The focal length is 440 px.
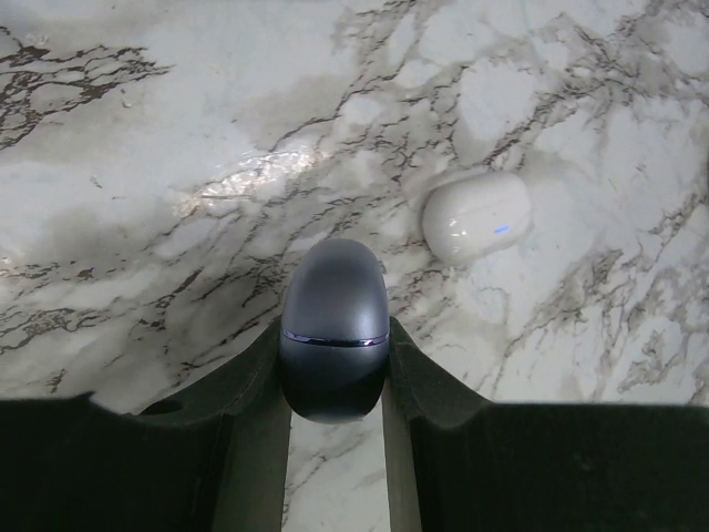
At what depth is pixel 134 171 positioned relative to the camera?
0.15m

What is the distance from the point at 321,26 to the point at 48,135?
0.12 metres

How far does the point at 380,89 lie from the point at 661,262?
0.28 m

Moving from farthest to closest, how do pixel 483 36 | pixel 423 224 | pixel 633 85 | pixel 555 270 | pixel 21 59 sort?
pixel 633 85 > pixel 555 270 > pixel 483 36 > pixel 423 224 > pixel 21 59

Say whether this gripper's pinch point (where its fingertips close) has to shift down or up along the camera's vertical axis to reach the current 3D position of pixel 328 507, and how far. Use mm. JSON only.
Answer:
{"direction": "down", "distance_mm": 87}

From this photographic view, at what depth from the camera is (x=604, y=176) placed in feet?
0.97

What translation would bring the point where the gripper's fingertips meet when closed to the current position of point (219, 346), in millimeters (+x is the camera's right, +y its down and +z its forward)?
(-47, 10, 19)

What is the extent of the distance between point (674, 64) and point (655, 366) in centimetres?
24.0

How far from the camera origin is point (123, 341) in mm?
151

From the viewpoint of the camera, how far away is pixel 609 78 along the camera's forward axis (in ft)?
0.97

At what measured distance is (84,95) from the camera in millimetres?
143

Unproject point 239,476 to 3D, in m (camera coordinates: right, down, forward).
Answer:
(-0.018, 0.031, 0.066)

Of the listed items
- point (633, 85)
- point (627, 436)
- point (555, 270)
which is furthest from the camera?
point (633, 85)

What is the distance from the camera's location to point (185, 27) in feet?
0.52

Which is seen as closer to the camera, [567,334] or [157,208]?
[157,208]

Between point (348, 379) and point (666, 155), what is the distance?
359 mm

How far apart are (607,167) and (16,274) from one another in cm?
33.3

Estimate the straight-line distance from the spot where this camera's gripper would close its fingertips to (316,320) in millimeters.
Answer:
45

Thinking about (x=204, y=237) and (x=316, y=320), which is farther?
(x=204, y=237)

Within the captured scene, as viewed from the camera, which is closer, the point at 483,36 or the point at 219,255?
the point at 219,255

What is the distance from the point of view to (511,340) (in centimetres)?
25.2

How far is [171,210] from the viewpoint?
158 millimetres

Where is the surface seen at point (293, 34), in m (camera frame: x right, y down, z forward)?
(-0.027, -0.099, 0.180)

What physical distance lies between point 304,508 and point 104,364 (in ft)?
0.34

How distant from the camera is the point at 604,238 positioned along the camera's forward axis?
11.72 inches

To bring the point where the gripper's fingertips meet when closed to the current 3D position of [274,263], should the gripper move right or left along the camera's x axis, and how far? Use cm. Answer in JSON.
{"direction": "left", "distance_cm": 2.8}

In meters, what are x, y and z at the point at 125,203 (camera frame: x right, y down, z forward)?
(-0.081, -0.024, 0.150)
